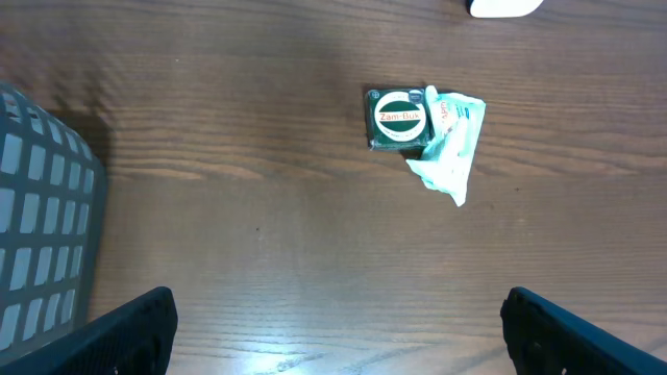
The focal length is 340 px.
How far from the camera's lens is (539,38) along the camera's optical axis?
425mm

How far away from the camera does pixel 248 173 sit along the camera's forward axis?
362 millimetres

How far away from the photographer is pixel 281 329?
0.341 meters

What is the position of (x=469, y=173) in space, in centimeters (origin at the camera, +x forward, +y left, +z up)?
(38.6, -15.2, 1.7)

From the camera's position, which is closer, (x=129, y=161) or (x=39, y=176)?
(x=39, y=176)

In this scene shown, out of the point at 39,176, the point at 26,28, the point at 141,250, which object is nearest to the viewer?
the point at 39,176

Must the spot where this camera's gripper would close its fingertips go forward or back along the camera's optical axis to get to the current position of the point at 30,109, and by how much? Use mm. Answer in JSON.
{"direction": "forward", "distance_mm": 137}

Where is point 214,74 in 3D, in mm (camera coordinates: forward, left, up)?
(376, 136, 127)

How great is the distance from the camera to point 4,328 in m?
0.210

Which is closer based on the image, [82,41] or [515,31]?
[82,41]

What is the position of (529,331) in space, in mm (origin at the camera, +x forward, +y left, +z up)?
(82, -47, -35)

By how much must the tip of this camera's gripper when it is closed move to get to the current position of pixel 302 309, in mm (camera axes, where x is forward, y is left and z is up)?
(251, 33, -91)

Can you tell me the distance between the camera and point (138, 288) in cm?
33.4

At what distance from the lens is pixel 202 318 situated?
0.335 metres

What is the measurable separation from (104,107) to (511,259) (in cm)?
47.3

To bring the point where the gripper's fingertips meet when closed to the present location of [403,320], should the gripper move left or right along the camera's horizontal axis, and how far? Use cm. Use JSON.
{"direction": "right", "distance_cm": 7.2}

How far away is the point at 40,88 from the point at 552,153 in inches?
22.77

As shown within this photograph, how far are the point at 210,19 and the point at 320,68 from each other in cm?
13.9

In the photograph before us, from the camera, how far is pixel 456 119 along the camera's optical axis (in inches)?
13.94

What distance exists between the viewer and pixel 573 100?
16.32 inches

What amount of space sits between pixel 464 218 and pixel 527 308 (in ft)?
1.014

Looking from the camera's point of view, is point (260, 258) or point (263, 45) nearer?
point (260, 258)

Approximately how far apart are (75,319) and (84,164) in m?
0.143

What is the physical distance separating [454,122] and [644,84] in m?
0.287

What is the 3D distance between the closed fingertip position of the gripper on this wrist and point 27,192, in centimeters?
24.2

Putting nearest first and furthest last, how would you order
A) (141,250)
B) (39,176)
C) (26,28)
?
(39,176), (141,250), (26,28)

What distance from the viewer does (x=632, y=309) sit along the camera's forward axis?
0.378 metres
